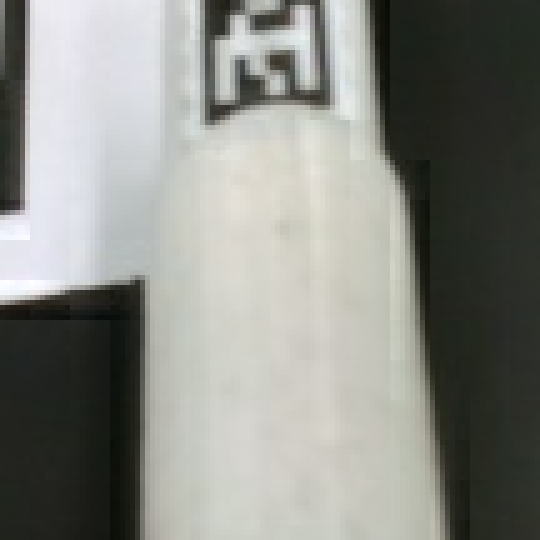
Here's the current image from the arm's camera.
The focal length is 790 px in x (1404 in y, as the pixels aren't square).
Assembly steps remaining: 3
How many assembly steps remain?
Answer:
There are 3 assembly steps remaining.
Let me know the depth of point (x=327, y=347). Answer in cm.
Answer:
Point (x=327, y=347) sits about 10.0 cm away.
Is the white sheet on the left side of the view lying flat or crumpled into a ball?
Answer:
The sheet appears to be flat.
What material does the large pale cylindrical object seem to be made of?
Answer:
It seems to be made of plastic.
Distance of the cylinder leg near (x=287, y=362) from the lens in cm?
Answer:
9.9 cm.
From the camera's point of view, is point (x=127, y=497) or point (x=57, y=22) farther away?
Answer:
point (x=57, y=22)
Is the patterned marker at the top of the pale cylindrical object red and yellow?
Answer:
No, it is black and white.
